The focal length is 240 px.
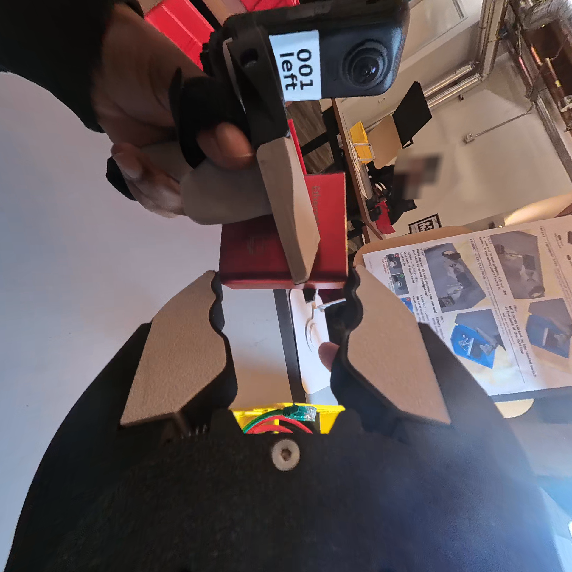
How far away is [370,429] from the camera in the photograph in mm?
69

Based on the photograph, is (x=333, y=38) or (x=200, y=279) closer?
(x=200, y=279)

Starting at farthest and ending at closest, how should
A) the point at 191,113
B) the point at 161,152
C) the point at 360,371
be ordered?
1. the point at 161,152
2. the point at 191,113
3. the point at 360,371

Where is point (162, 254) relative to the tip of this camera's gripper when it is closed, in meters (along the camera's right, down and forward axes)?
(-0.152, -0.030, 0.152)

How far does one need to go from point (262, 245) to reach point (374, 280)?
0.057 m

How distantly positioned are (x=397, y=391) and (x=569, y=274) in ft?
1.928

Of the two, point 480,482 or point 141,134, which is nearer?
point 480,482

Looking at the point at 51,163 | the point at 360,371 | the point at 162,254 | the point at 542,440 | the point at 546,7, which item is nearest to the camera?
the point at 360,371

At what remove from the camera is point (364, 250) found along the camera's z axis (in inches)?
19.17

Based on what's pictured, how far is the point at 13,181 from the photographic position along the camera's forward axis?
199mm

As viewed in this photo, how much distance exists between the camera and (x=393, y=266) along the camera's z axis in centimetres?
46.6

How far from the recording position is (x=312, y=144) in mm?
2366

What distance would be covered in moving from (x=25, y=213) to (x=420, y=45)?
19.681 feet

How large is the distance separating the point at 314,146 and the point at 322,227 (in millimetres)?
2634

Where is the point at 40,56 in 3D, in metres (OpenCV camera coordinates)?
(-0.120, -0.112, 0.117)

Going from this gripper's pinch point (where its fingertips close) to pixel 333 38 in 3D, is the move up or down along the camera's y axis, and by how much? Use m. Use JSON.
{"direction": "up", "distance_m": 0.133}

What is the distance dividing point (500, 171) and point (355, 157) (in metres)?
3.363

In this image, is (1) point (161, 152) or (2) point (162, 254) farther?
(2) point (162, 254)

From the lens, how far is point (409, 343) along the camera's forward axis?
0.263ft

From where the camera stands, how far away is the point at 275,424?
1.033 feet

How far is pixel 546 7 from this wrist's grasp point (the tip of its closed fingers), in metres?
4.680

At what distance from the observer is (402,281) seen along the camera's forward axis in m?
0.457

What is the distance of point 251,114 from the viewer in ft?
0.320

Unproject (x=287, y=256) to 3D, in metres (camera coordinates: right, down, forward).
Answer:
(0.001, -0.012, 0.097)

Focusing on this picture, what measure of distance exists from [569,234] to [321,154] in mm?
4071

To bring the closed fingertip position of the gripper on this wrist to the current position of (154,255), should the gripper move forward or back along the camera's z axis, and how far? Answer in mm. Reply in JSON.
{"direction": "forward", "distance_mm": 142}

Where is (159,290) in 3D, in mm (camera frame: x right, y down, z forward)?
(-148, 5, 280)
